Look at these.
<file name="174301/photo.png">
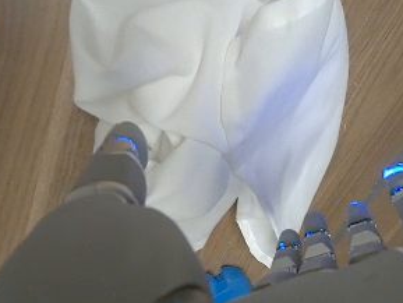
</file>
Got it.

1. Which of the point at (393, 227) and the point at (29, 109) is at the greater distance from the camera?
the point at (393, 227)
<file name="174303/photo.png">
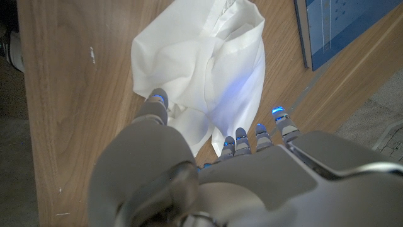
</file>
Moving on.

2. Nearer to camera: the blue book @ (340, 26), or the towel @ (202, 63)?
the towel
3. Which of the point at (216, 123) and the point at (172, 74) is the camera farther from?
the point at (216, 123)
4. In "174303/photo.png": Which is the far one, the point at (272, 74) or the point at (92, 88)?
the point at (272, 74)
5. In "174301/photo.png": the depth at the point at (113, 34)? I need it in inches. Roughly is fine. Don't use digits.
eight inches
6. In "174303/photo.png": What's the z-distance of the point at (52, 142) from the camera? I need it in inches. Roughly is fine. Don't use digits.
nine inches
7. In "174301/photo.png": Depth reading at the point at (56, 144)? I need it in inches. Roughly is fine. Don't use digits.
ten inches
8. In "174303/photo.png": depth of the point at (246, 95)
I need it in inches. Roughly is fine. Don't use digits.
ten inches
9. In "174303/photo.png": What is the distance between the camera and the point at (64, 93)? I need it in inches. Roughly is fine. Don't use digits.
eight inches
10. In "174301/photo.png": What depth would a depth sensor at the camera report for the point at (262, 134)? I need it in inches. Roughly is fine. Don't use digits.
nine inches
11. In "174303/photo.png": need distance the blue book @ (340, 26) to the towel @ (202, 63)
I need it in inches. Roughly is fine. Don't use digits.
ten inches
